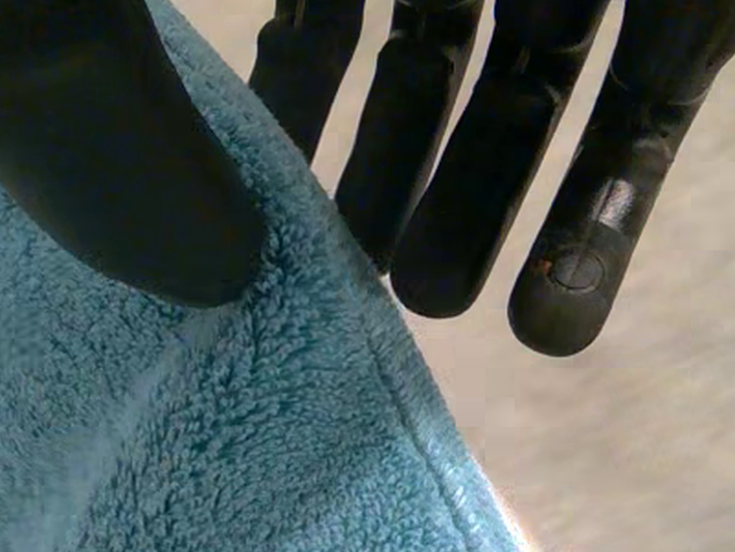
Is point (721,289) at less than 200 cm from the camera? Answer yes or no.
Yes

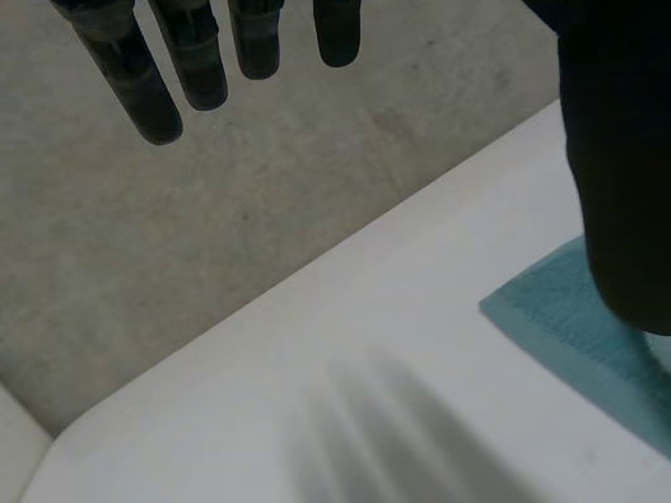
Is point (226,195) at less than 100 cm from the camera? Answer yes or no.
Yes

